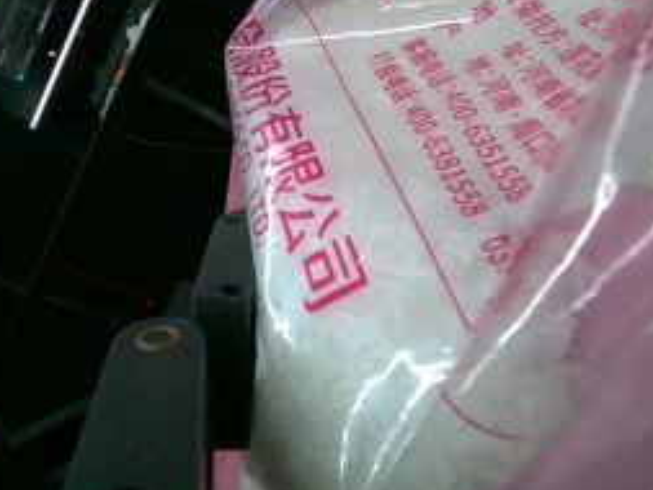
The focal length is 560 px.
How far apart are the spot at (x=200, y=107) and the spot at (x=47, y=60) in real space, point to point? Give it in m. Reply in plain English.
Approximately 0.44 m.
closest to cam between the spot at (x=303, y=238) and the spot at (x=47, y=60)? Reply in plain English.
The spot at (x=303, y=238) is closest.
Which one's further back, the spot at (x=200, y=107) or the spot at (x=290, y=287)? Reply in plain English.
the spot at (x=200, y=107)
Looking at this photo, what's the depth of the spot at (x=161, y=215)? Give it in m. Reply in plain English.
About 1.71 m from the camera.
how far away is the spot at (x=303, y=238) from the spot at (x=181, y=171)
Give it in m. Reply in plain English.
Just about 1.68 m.
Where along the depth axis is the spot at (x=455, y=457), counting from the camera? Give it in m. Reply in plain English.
0.06 m.
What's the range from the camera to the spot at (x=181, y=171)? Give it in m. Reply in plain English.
I'd say 1.70 m.
